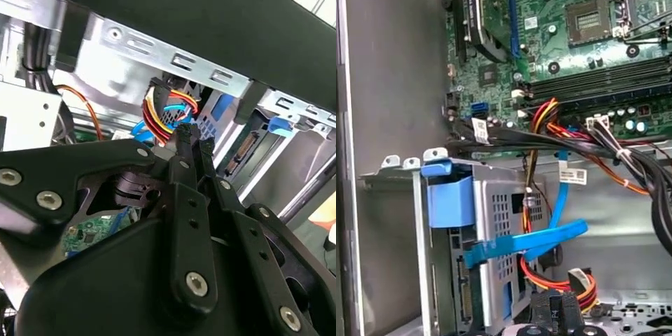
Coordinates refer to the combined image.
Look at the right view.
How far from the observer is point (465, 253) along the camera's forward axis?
7.90 inches

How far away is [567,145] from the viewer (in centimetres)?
25.1

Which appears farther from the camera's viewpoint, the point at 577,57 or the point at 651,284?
the point at 577,57

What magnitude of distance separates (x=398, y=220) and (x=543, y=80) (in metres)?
0.19

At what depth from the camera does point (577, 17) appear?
0.32 meters

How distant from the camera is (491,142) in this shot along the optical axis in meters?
0.27

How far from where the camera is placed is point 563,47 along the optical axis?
32.1 centimetres

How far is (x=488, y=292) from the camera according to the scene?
0.20 m

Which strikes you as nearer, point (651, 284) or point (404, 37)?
point (651, 284)

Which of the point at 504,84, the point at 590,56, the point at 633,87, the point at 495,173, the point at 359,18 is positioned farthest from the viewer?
the point at 504,84

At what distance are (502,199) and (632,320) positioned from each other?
145 millimetres

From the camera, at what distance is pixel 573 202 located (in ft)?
1.07

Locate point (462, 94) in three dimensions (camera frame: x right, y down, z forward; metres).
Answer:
(-0.044, -0.079, 0.365)

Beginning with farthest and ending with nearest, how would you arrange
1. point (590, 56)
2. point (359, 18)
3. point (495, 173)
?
1. point (590, 56)
2. point (359, 18)
3. point (495, 173)

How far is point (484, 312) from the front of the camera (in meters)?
0.20

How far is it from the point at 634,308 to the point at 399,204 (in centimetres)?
22.2

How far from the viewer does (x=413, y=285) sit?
0.929 ft

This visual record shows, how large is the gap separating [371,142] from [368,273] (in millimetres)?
97

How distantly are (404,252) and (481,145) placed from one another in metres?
0.11

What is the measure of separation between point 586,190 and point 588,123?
0.233 feet

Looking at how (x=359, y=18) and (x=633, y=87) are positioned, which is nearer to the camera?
(x=359, y=18)

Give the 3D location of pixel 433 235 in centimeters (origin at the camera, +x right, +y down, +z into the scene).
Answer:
(-4.4, 4.2, 20.8)

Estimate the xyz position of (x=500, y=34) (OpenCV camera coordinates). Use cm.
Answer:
(-0.3, -12.3, 30.9)
